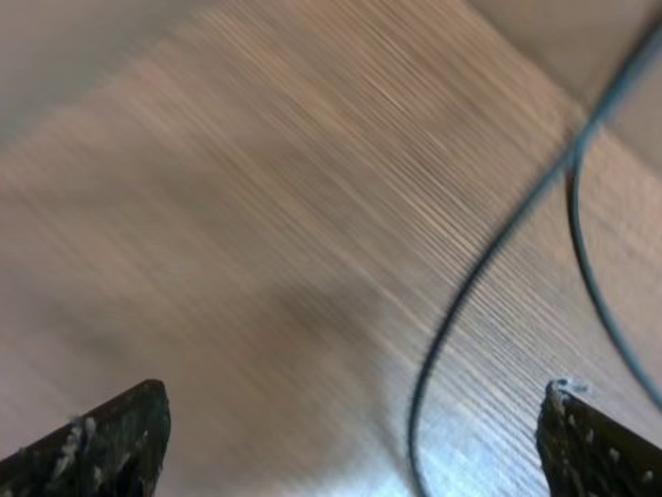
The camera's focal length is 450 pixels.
What's the distance from my viewpoint to the spot at pixel [442, 129]? Report lengths in centimeters.
23.9
Checking: how far is the spot at pixel [275, 164] from the spot at pixel [373, 222]? Report lengths in centimeters.
5.6
Find the distance between the spot at pixel [541, 285] and the camera. Report lengths in centimeters.
22.2
